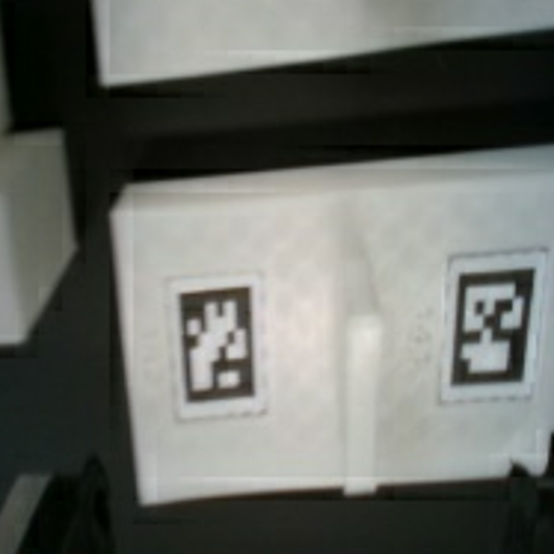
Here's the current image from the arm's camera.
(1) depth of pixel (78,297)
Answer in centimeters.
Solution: 14.0
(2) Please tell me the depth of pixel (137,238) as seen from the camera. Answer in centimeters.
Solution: 12.4
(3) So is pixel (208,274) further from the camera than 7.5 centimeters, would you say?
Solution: yes
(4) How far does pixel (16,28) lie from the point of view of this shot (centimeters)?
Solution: 12.2
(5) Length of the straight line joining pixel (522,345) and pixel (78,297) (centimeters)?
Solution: 12.8
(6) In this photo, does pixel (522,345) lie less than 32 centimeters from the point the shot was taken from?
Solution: yes
